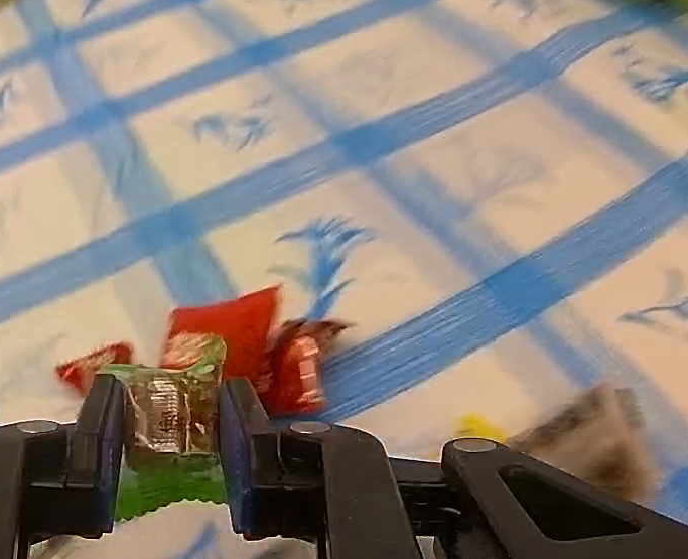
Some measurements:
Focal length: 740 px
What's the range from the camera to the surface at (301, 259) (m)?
0.329m

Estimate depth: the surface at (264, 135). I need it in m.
0.394m

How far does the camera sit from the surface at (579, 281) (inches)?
12.1in

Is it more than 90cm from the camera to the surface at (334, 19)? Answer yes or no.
no

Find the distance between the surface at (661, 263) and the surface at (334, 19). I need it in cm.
27.4cm

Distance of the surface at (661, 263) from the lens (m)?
0.311m

